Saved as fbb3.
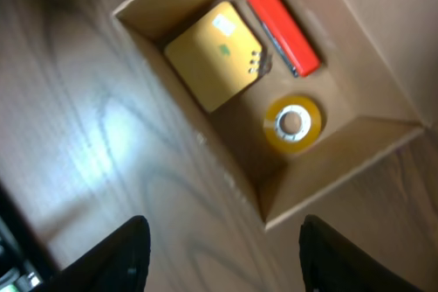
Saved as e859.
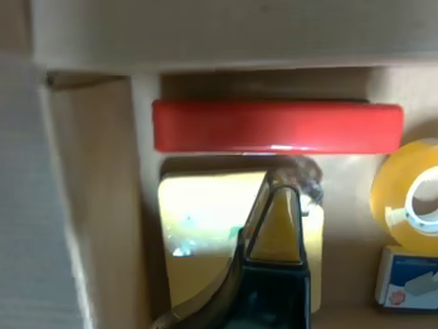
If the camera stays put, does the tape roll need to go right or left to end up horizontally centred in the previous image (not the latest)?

left

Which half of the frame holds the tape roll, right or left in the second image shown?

right

